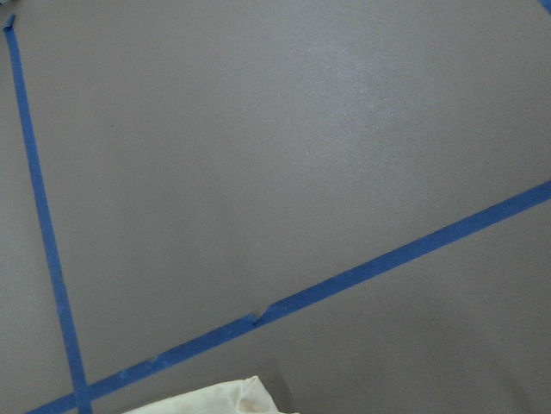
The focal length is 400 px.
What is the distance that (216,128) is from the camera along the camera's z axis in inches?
11.87

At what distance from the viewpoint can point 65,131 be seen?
33.3cm

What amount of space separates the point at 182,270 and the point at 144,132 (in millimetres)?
117

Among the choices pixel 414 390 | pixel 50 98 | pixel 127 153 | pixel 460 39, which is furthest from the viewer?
pixel 50 98

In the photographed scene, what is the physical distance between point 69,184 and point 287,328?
0.207 m

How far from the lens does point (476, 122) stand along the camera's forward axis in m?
0.259

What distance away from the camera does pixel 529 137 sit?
0.249 m

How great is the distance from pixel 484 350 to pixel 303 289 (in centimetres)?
10.7

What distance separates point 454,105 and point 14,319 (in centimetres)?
34.7

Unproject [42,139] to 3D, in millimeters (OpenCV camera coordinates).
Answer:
(-198, -56, 336)

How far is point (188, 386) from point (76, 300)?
105 millimetres

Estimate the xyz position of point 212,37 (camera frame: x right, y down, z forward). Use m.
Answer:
(-0.053, -0.138, 0.328)

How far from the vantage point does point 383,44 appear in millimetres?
291

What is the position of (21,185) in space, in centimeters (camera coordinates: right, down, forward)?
(-21.0, -1.7, 32.7)

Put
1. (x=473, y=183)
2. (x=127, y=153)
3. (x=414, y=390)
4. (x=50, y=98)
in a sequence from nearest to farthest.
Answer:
1. (x=414, y=390)
2. (x=473, y=183)
3. (x=127, y=153)
4. (x=50, y=98)

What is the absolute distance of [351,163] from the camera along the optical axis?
0.270 metres

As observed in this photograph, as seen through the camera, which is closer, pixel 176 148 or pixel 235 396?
pixel 235 396

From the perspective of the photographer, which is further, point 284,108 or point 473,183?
point 284,108

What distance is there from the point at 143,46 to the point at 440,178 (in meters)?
0.264

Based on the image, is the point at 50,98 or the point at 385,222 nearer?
the point at 385,222

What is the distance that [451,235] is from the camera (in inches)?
9.57

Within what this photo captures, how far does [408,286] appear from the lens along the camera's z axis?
0.240m

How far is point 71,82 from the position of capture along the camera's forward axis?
34.7 cm
